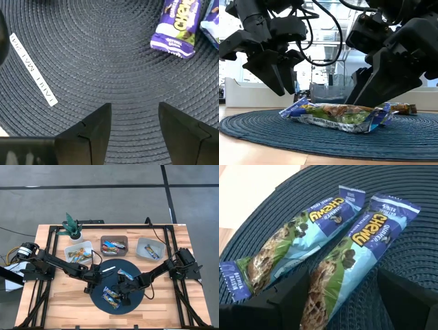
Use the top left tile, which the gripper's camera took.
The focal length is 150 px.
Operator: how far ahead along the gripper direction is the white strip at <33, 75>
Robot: 2.2 inches or so.
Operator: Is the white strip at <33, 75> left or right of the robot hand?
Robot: I'd say left.
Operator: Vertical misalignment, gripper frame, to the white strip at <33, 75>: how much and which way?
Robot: 0.4 inches up.
